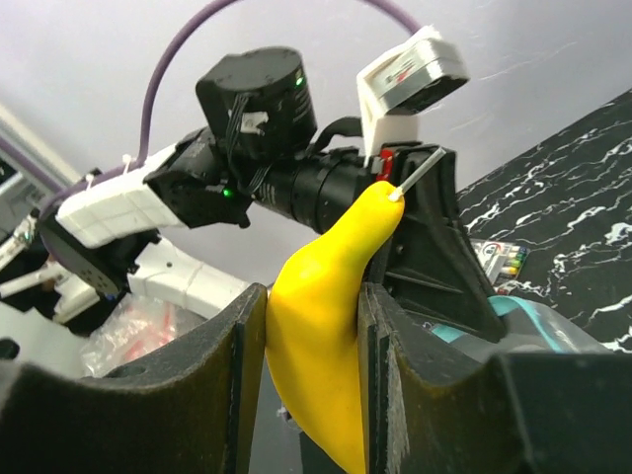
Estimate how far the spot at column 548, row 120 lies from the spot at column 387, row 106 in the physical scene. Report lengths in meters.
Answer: ~0.626 m
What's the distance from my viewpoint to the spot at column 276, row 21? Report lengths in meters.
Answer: ~0.626 m
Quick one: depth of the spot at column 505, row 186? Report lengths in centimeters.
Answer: ~69.0 cm
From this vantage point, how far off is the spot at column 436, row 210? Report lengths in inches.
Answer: ~9.9 in
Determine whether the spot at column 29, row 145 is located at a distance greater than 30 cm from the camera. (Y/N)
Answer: Y
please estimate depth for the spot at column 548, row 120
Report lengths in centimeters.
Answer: ~72.8 cm
